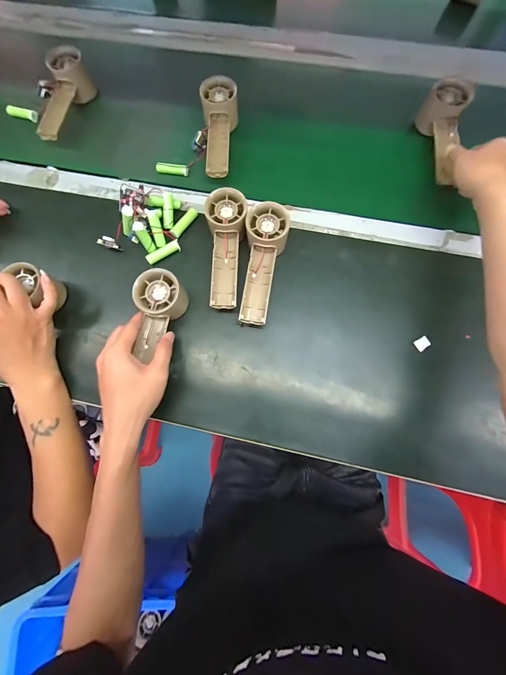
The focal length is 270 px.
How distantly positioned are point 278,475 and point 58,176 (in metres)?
0.620

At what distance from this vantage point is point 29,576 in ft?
1.029

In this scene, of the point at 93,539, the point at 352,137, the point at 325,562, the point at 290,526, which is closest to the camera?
the point at 93,539

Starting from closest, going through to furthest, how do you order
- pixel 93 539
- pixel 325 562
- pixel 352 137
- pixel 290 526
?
1. pixel 93 539
2. pixel 325 562
3. pixel 290 526
4. pixel 352 137

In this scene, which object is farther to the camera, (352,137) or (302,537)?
(352,137)

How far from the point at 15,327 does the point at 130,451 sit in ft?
0.663

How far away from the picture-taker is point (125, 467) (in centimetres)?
28.5

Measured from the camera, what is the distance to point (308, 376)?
0.358 metres

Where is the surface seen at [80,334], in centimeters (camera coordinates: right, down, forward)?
(-24.6, -0.8, 37.9)

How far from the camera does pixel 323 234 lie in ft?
1.292

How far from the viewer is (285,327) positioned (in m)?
0.370

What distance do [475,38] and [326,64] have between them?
1.741 feet

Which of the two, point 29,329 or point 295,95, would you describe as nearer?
point 29,329

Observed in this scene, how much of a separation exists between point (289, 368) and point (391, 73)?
53.8cm

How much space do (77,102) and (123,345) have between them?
479 mm

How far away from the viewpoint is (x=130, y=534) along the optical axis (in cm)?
30.7

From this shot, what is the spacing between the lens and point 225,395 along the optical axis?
360 millimetres

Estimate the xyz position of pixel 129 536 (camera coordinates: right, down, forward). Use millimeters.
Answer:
(-134, 212, 306)

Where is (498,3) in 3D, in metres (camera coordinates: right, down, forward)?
(0.584, -0.797, 0.594)

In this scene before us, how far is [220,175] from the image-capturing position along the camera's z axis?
0.399m

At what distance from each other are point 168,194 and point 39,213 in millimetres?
212

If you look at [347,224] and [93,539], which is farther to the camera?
[347,224]

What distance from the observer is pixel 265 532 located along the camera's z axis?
0.422 m
